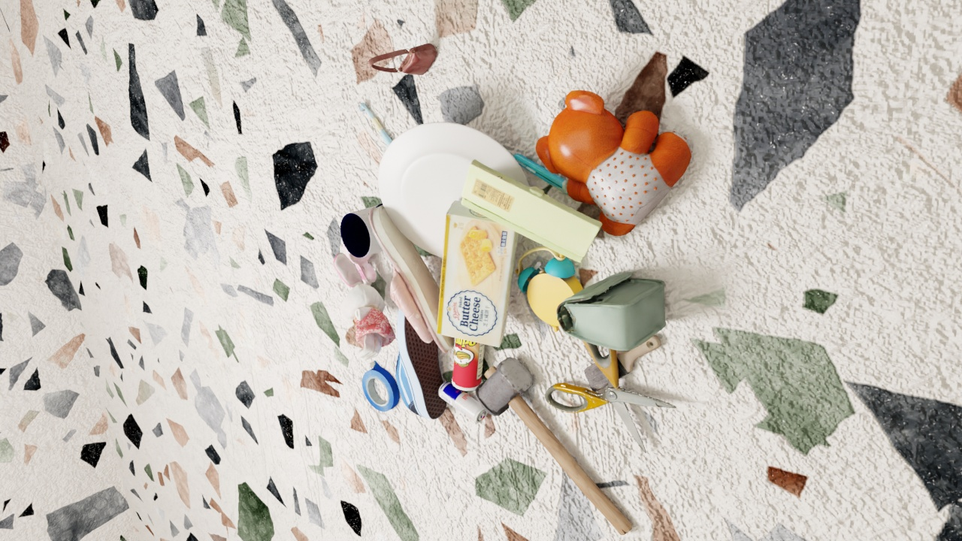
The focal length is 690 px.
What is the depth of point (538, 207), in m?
0.890
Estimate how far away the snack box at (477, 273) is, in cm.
103.2
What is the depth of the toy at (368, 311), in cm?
124.9
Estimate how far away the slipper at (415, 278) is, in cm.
113.6
